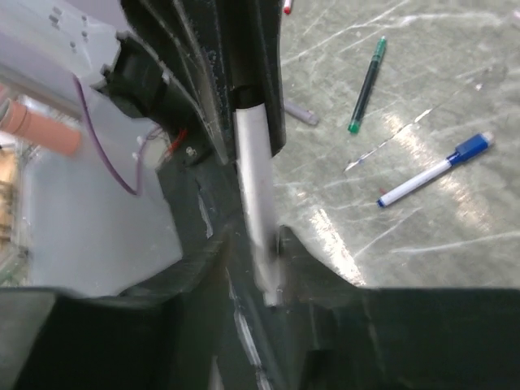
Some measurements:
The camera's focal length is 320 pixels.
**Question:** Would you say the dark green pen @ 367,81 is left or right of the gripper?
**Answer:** right

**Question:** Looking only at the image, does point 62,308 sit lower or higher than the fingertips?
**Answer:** Lower

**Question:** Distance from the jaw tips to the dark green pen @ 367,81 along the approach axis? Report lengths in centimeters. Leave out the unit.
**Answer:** 24.0

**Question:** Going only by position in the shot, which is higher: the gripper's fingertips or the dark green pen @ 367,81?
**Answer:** The dark green pen @ 367,81

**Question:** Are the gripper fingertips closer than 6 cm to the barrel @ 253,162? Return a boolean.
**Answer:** True

